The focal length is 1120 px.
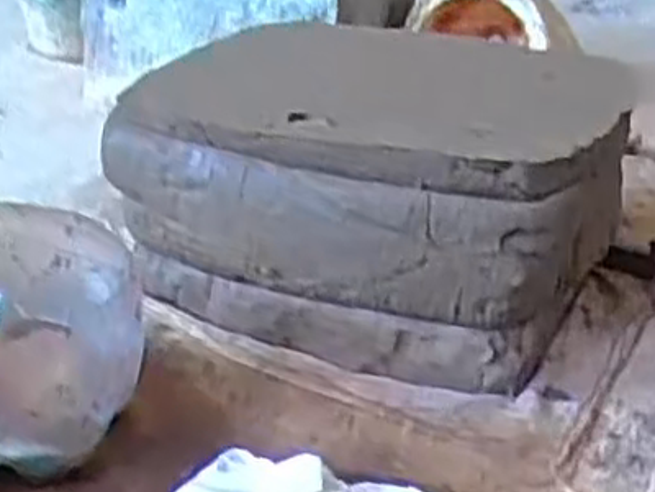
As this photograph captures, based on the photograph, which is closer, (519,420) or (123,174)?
(519,420)

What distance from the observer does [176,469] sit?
2.592ft

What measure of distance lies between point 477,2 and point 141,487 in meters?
0.959

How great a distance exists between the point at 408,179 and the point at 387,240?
51 mm

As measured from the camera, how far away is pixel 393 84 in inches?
49.27

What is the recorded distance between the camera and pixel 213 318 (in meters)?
0.965

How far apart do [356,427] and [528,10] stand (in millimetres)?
826

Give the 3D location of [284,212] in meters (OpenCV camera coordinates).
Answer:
(-0.034, -0.026, 0.878)

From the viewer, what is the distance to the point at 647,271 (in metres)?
1.091

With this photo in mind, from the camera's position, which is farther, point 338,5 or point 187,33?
point 187,33

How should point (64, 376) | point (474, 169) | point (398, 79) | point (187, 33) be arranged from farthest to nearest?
point (187, 33), point (398, 79), point (474, 169), point (64, 376)

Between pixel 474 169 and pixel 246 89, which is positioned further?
pixel 246 89

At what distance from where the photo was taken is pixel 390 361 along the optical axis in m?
0.905

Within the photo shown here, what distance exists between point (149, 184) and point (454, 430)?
32.2cm

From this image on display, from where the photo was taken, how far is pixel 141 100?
3.040 feet

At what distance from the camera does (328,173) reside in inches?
33.95

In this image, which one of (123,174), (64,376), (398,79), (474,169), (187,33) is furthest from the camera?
(187,33)

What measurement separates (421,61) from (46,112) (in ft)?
1.831

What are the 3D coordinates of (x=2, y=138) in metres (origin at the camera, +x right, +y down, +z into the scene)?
(-0.404, -0.133, 1.405)

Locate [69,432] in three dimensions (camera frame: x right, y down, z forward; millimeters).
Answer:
(-169, 122, 732)

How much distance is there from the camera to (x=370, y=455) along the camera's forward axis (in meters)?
0.828

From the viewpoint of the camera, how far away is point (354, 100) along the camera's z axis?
1291 millimetres

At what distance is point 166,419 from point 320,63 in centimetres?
52.6
